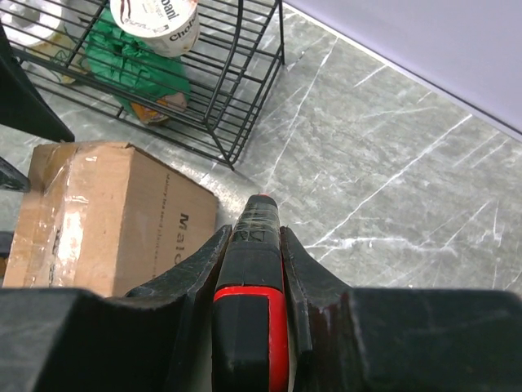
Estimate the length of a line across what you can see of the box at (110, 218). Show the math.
Physical span ≈ 21.6 cm
Edges: (20, 211), (214, 228)
Span in the image = √((214 - 20)² + (228 - 211)²) = 195 px
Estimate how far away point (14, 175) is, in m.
0.250
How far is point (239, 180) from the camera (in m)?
0.491
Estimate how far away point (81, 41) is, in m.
0.399
